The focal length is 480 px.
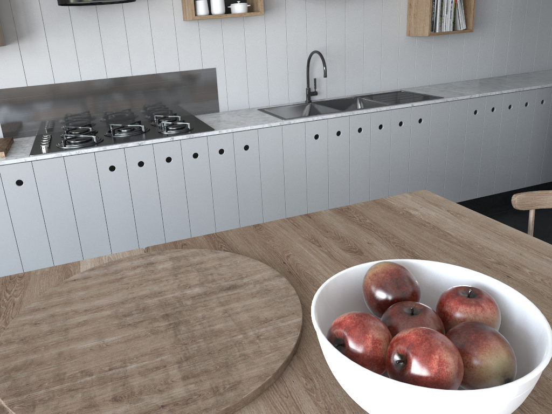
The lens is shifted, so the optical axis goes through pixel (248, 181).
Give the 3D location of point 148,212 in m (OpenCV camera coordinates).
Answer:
(-0.56, 0.17, 2.69)

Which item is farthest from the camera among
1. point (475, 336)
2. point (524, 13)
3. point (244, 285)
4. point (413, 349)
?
point (524, 13)

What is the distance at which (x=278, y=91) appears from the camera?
11.0 ft

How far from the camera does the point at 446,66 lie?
3.78 meters

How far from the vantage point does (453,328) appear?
2.14ft

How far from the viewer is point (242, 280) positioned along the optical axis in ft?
3.52

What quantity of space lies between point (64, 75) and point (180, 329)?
7.78 feet

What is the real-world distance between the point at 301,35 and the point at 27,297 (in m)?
2.69

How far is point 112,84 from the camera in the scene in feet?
9.75

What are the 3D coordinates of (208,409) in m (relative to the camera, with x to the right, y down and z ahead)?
(-0.06, 0.34, 0.72)

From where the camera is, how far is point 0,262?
8.17 ft

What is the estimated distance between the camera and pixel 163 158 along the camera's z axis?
8.63 feet

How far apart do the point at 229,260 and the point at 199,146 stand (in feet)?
5.19

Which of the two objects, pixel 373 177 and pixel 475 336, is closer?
pixel 475 336

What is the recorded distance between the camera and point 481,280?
756 millimetres

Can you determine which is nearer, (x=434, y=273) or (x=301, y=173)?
(x=434, y=273)

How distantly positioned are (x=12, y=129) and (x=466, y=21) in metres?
3.20

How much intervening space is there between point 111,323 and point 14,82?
7.58 feet

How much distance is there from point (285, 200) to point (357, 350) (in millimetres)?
2358

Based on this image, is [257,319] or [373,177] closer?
[257,319]

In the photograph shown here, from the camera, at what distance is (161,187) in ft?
8.77

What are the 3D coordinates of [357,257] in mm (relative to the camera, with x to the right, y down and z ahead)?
(270, 188, 1174)

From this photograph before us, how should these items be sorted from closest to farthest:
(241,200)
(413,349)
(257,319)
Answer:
(413,349)
(257,319)
(241,200)
